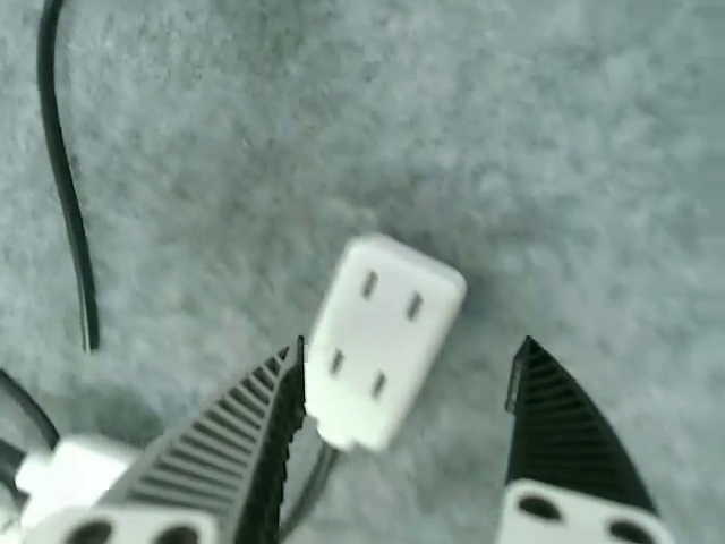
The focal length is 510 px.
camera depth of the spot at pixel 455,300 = 0.129 meters
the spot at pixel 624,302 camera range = 0.132 meters
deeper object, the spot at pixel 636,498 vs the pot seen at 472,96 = pot not found
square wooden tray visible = false
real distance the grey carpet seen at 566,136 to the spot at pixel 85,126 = 0.145 meters
